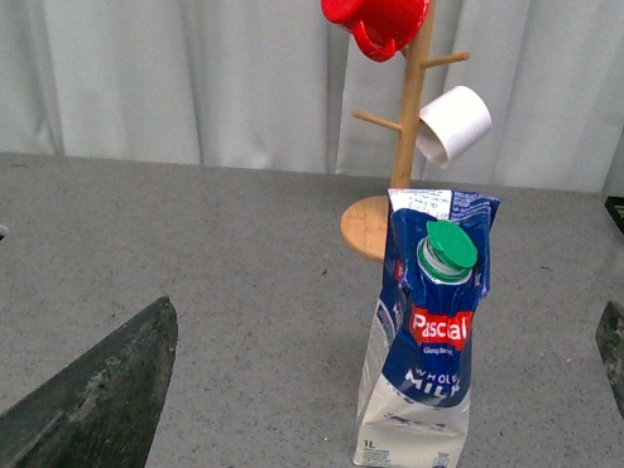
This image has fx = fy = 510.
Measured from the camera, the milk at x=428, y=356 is 0.266 m away.
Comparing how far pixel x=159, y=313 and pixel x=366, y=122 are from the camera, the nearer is pixel x=159, y=313.
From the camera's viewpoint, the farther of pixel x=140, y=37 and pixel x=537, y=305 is pixel x=140, y=37.
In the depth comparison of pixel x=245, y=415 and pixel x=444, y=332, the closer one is pixel x=444, y=332.
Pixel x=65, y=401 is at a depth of 0.071 m.
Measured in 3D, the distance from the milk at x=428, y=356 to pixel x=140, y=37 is 0.567 m.
